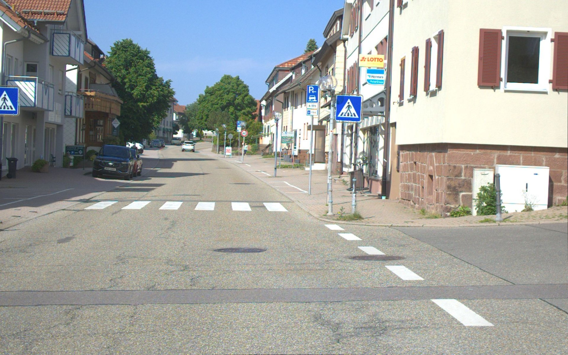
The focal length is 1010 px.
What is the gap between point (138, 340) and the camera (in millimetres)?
8162

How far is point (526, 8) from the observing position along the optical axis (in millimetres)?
22302

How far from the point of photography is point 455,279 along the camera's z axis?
12.0 m

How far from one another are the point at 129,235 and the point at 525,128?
932 cm

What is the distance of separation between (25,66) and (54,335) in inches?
1655

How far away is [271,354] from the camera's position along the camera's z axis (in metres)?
7.52

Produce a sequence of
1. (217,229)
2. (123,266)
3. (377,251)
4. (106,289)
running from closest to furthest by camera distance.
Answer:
(106,289), (123,266), (377,251), (217,229)

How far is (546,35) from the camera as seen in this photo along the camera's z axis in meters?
22.5

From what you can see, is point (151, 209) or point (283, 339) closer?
point (283, 339)

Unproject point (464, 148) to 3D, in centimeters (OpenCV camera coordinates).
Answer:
(405, -56, 2251)

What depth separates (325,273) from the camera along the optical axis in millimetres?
12526

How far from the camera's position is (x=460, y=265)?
13400mm

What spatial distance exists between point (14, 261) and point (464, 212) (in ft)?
37.5

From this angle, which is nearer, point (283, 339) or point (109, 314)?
point (283, 339)

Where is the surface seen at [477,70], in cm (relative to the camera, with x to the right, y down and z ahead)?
(431, -225, 2232)

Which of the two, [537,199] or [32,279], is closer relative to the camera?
[32,279]

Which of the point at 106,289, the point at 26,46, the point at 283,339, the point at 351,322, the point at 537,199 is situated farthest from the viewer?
the point at 26,46

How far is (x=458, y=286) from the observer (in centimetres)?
1124

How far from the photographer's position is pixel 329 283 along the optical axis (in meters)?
11.6

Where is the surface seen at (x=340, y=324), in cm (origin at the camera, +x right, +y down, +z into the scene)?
(51, 132, 896)

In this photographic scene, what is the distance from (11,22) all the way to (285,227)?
2802 cm

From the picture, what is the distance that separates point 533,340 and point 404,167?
2348 centimetres

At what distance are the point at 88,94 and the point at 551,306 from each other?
52.0 m
